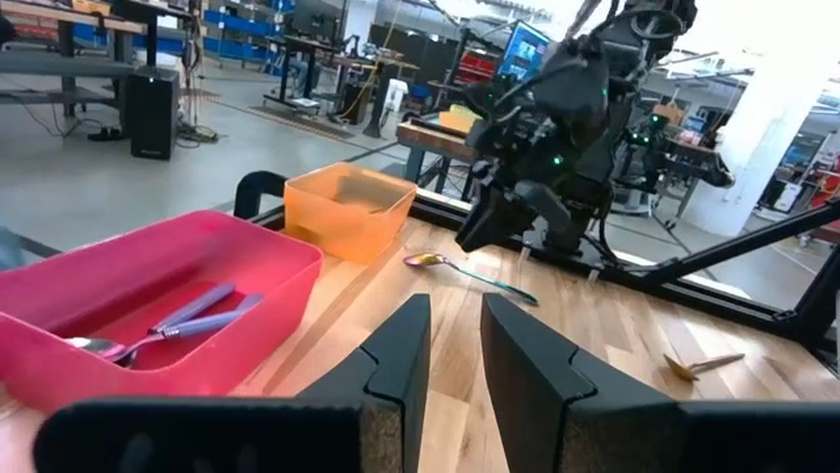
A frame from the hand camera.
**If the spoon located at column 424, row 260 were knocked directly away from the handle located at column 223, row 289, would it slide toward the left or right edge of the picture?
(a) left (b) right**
(b)

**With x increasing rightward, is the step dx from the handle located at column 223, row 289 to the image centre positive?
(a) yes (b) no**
(a)

